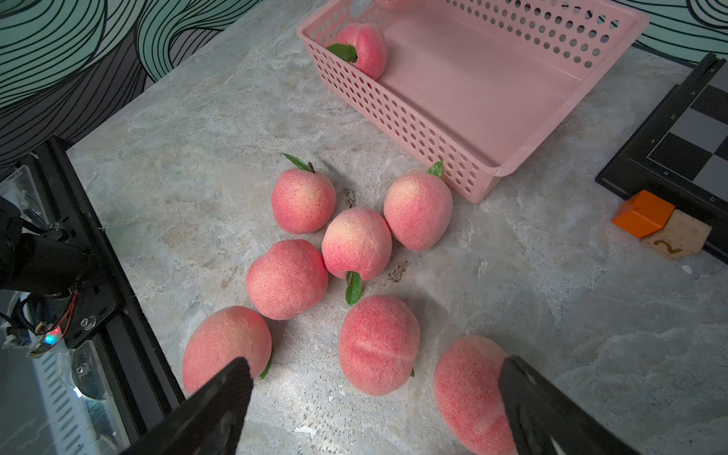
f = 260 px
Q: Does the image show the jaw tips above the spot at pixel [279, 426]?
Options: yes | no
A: yes
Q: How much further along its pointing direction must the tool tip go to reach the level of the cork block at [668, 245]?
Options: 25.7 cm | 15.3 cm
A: 15.3 cm
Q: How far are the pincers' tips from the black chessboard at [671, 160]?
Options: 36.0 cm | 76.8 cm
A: 36.0 cm
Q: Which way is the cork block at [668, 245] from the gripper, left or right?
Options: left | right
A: right
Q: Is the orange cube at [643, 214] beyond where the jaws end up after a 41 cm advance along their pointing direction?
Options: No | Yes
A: No
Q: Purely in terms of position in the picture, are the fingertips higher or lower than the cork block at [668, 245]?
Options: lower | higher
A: lower
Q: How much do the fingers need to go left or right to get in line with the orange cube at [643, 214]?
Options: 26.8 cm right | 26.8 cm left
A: 26.8 cm right
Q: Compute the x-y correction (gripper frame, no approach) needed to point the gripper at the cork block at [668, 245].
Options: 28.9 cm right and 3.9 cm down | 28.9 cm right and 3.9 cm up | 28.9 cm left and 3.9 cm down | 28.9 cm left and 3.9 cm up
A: 28.9 cm right and 3.9 cm down
